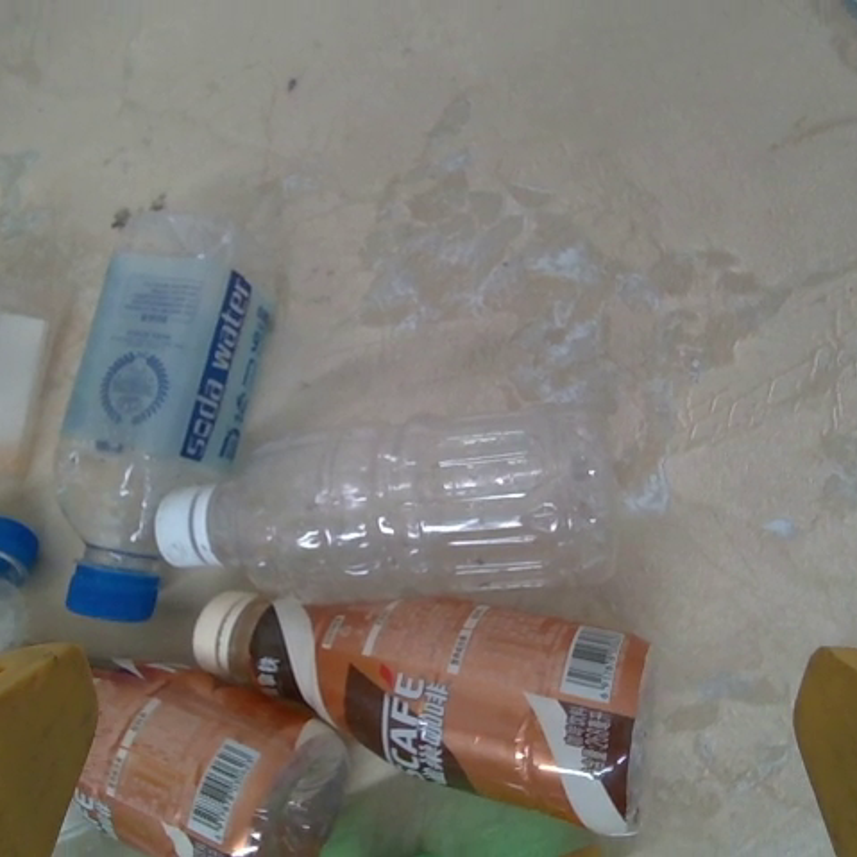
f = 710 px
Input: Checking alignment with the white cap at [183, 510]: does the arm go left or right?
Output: left
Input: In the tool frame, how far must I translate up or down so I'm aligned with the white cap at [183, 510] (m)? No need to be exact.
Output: 0.07m down
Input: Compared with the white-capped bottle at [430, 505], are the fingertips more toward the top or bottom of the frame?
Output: bottom
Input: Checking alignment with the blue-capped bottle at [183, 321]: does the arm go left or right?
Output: left
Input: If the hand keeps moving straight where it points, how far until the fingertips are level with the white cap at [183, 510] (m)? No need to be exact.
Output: roughly 0.15m
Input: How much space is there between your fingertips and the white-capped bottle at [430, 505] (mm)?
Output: roughly 128mm
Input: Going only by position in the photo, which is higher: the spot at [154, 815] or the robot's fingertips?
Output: the robot's fingertips
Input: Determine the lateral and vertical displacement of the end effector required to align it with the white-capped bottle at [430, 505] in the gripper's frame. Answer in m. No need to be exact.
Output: 0.01m to the left / 0.05m down
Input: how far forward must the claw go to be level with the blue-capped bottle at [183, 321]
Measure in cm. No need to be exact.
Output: roughly 19cm
